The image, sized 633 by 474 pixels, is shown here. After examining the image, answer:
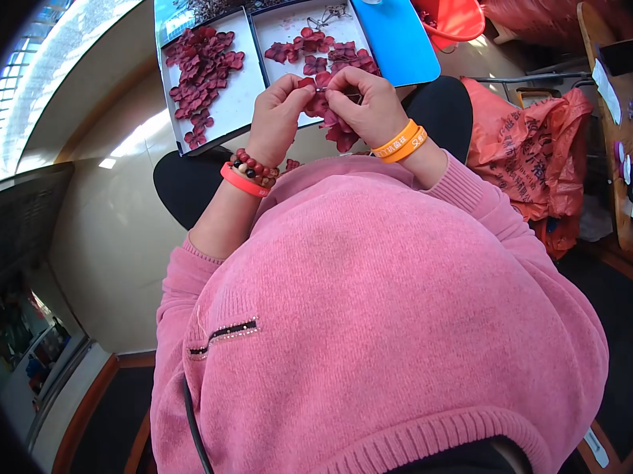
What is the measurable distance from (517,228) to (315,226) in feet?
0.845

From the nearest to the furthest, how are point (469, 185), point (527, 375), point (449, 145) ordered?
1. point (527, 375)
2. point (469, 185)
3. point (449, 145)

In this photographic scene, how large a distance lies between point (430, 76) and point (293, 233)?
1.611 feet

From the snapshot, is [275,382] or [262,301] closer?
[275,382]

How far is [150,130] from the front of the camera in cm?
85.9

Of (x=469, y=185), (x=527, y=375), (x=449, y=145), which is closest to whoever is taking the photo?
(x=527, y=375)

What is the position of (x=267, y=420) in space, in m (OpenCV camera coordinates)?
(-0.029, 0.098, 0.101)

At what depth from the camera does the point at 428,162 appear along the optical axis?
230 millimetres

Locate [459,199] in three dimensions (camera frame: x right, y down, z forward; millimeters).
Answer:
(162, -43, 239)

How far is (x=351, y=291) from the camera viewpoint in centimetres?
14.3

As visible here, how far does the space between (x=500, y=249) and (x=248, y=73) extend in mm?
504

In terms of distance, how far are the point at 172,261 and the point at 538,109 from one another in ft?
2.817

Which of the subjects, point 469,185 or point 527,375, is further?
point 469,185

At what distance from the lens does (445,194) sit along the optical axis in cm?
24.1

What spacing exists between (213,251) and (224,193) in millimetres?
68

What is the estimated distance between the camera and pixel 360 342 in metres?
0.123

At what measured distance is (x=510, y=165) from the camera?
20.34 inches

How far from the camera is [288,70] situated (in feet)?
1.304

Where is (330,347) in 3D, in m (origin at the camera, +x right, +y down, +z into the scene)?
(0.007, 0.063, 0.128)

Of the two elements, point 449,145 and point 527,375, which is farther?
point 449,145

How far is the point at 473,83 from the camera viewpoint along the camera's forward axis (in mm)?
581

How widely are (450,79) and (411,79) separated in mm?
96

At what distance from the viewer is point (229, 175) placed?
257 mm
